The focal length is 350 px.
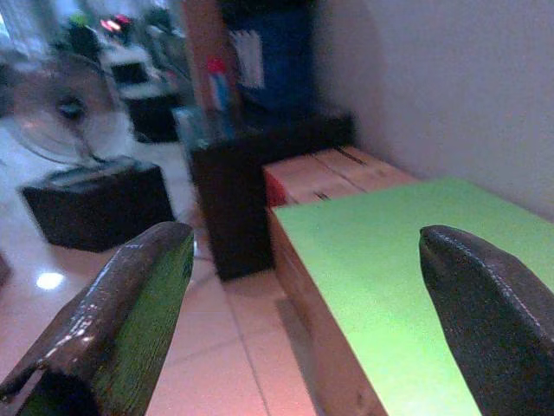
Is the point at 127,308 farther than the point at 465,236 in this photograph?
No

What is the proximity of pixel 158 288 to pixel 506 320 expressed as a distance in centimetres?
7.1

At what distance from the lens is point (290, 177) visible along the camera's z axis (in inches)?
36.02

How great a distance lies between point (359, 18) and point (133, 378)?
3.363 ft

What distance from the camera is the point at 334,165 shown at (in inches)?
37.62

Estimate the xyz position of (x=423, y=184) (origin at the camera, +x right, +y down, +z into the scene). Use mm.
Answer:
(314, -61, 772)

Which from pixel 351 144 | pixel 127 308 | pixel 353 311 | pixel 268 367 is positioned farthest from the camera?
pixel 351 144

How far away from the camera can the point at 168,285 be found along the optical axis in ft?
0.268

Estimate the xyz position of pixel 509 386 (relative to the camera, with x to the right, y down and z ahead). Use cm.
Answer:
(4.4, 3.3, 6.7)

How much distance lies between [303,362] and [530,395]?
0.901 meters

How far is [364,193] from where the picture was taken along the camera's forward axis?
0.752 meters

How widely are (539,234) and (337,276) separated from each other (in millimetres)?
366

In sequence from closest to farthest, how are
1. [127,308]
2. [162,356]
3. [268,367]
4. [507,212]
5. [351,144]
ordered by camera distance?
1. [127,308]
2. [162,356]
3. [507,212]
4. [268,367]
5. [351,144]

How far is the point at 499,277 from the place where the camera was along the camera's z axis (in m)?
0.071

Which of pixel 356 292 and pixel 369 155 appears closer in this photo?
pixel 356 292

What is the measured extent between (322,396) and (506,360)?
2.626 ft

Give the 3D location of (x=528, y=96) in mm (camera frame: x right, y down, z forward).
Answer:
(422, -197, 594)

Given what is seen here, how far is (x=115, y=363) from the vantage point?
6.1 centimetres

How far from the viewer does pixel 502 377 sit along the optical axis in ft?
0.227

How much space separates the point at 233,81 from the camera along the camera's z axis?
1.195 m

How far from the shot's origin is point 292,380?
0.853 m

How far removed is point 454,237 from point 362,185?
2.604 ft

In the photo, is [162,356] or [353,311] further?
[353,311]
